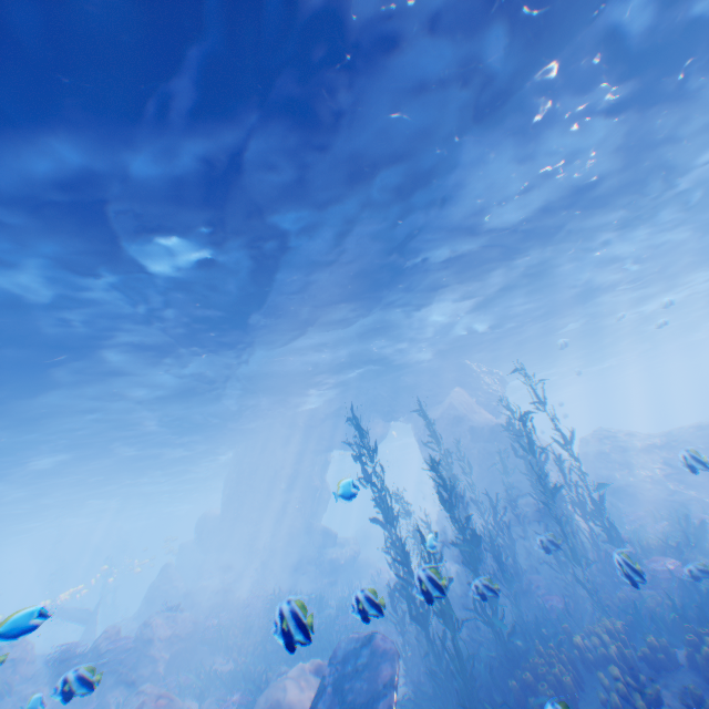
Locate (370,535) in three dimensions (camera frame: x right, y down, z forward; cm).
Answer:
(173, 1950, 3816)

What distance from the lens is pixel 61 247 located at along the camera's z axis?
28.3ft

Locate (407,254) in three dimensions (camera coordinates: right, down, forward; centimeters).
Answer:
(187, -357, 1262)

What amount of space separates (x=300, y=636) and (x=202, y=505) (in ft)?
240

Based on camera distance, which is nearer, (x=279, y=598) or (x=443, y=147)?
(x=443, y=147)

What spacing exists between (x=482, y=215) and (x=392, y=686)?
1248 cm

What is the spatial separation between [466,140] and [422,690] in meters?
14.3

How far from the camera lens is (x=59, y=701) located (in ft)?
42.2

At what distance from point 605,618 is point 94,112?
15440 mm

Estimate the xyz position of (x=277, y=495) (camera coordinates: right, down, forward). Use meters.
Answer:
(-6.23, 11.44, 28.70)

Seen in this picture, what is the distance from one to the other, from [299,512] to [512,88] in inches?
1144

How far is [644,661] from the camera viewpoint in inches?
289

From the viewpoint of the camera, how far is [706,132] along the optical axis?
36.2ft

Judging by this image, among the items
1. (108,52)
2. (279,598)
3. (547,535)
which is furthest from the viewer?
(279,598)

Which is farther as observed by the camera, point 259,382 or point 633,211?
point 259,382

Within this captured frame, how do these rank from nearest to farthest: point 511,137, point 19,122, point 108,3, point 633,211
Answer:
point 108,3, point 19,122, point 511,137, point 633,211

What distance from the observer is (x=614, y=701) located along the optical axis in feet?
21.0

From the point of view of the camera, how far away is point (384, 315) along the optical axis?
53.8 ft

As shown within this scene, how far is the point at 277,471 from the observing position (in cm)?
2770

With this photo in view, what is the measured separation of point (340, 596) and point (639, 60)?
1073 inches

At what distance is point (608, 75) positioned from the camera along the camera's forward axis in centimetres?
839

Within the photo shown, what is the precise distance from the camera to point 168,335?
13.2m

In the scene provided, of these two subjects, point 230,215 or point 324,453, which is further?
point 324,453
